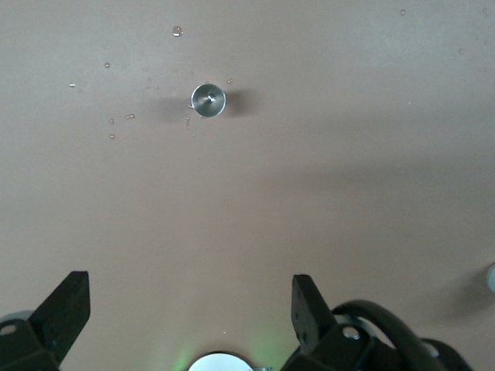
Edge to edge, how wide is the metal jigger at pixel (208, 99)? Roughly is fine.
around 5 centimeters

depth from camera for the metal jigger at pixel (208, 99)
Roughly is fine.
around 50 centimeters

